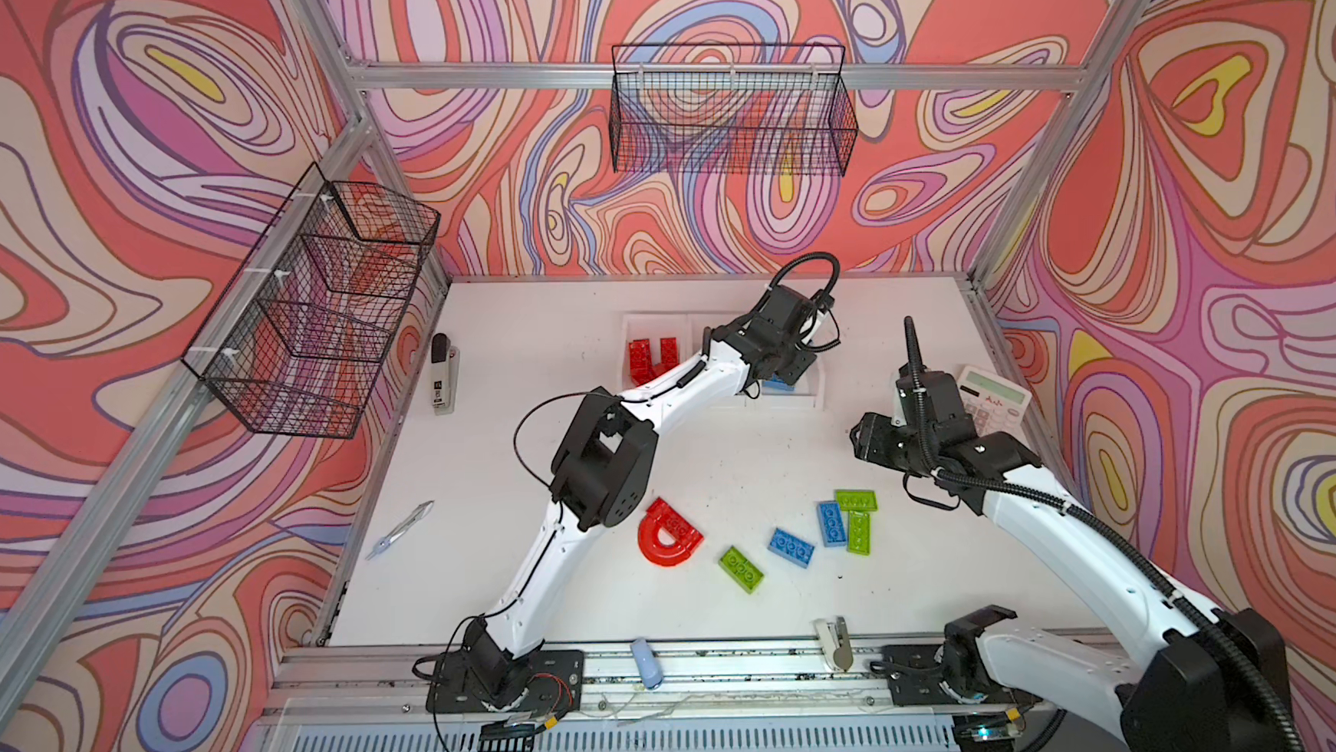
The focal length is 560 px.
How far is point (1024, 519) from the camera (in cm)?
52.8
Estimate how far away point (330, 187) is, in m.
0.84
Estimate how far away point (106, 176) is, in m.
0.55
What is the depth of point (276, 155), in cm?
77.9
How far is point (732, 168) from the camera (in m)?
1.10
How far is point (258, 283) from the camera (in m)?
0.70
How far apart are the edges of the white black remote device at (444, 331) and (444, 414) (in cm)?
16.8
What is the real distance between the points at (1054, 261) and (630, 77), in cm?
83.2
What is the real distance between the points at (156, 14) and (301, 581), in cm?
73.1
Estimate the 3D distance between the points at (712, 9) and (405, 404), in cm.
88.3
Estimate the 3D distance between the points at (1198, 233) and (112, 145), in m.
1.25
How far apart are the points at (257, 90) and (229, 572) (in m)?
0.62
